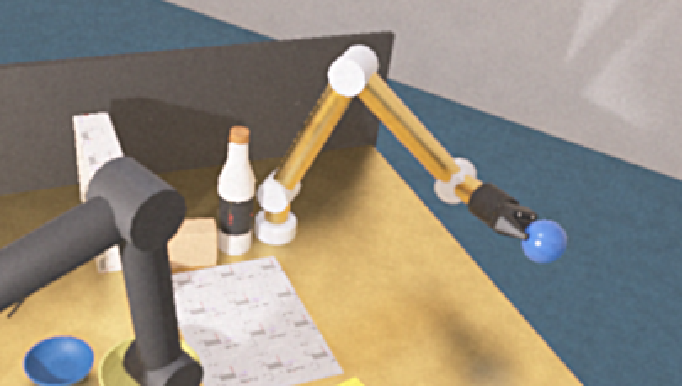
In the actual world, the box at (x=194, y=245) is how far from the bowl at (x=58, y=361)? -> about 0.31 m
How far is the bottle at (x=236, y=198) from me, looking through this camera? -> about 1.35 m
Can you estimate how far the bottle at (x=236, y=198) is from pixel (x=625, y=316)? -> about 1.68 m
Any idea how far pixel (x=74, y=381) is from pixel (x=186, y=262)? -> about 0.33 m
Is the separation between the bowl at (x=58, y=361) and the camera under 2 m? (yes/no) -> yes
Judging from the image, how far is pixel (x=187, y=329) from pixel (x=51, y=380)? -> about 0.22 m
